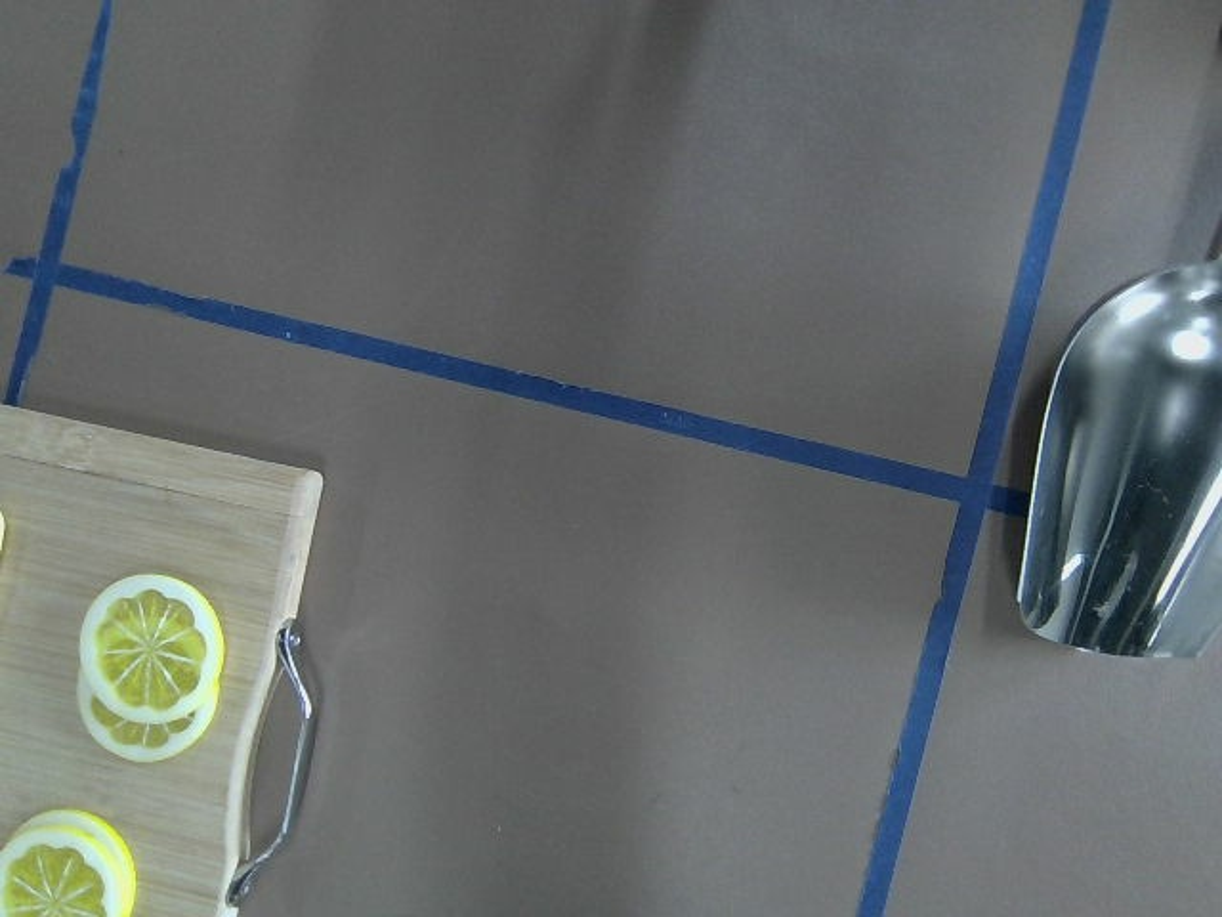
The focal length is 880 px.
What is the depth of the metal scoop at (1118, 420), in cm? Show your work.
Actual span: about 13.6 cm
Opposite edges: (1118, 287), (1118, 654)
Span in pixels = 654 - 287 = 367 px
Depth = focal length * actual span / span in pixels = 880 * 13.6 / 367 = 32.6 cm
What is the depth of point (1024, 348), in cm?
34.8
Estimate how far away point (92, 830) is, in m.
0.35
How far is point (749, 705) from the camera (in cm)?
35.5
